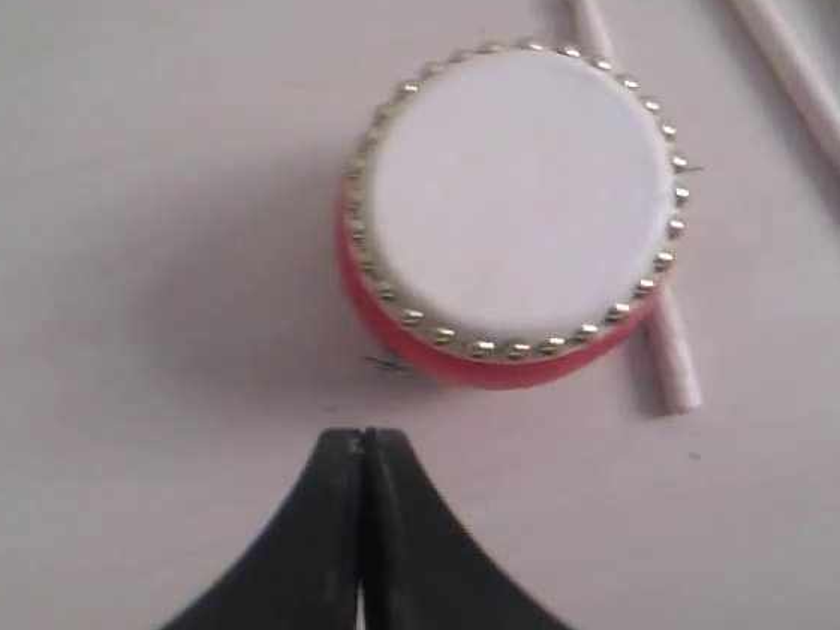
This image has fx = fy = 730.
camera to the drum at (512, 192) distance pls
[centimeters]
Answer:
26.0 centimeters
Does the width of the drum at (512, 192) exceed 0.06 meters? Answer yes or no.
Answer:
yes
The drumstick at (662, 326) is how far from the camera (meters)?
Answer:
0.351 meters
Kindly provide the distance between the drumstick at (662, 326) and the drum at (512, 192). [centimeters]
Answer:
13.8 centimeters
